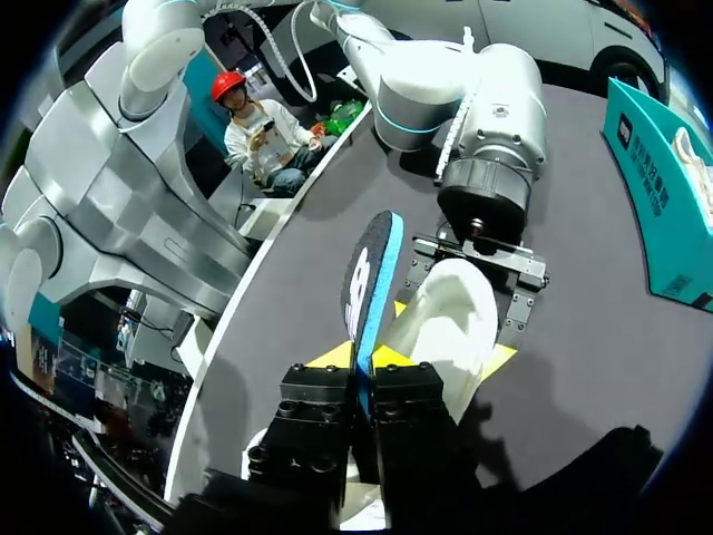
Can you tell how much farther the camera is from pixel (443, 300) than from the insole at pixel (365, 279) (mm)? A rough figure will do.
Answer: 23 mm
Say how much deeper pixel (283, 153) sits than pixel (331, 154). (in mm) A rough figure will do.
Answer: 746 mm
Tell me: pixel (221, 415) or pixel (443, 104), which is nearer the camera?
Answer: Pixel (443, 104)
